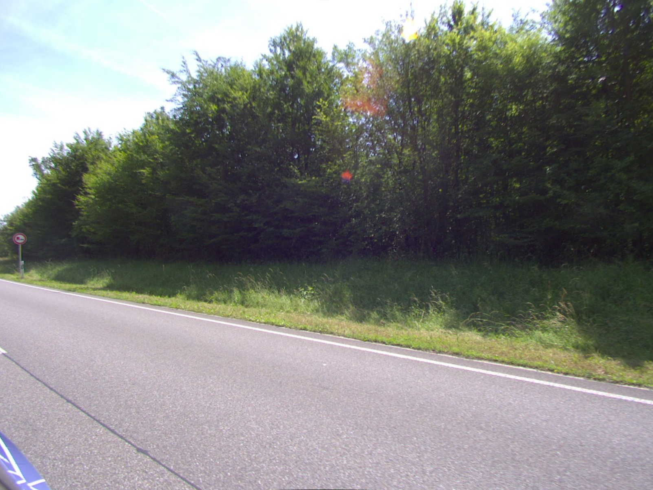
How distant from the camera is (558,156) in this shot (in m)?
10.9

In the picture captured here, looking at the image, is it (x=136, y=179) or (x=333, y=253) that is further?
(x=136, y=179)

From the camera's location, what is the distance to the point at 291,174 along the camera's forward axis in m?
18.2

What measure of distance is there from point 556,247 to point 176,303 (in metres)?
11.7

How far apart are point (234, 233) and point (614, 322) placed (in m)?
16.5

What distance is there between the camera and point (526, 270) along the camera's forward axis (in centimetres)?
1011

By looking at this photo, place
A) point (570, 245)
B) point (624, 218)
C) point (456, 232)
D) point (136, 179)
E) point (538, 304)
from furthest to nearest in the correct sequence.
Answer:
point (136, 179) → point (456, 232) → point (570, 245) → point (624, 218) → point (538, 304)

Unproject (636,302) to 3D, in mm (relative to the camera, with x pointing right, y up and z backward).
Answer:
(5954, -1076, -7829)

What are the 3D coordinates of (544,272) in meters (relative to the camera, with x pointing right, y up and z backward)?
(5.38, -0.66, -10.06)

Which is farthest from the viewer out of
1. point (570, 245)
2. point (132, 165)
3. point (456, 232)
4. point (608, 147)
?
point (132, 165)

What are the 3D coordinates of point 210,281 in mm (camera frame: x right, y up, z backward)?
(-5078, -1545, -17896)

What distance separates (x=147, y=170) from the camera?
89.6ft

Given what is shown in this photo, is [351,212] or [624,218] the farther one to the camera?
[351,212]

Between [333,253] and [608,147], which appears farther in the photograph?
[333,253]

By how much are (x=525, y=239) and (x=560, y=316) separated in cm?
435

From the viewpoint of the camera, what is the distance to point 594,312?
310 inches

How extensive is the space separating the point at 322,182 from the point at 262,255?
253 inches

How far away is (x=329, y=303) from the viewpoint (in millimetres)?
10715

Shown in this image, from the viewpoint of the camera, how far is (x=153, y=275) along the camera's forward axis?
2099 centimetres

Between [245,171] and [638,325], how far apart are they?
1548 cm

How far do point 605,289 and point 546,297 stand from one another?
1.09 meters

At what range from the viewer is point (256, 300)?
12356mm

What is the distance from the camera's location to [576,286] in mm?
8892
